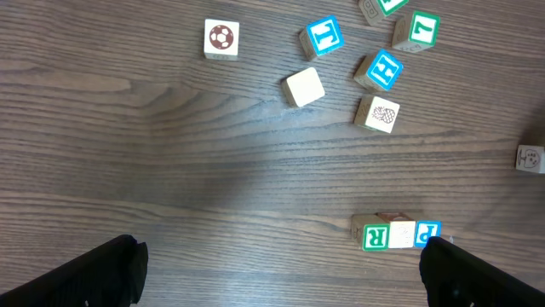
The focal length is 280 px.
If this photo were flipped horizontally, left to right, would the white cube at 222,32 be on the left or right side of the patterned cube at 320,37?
Right
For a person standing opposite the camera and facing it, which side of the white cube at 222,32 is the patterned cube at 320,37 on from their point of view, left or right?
Left
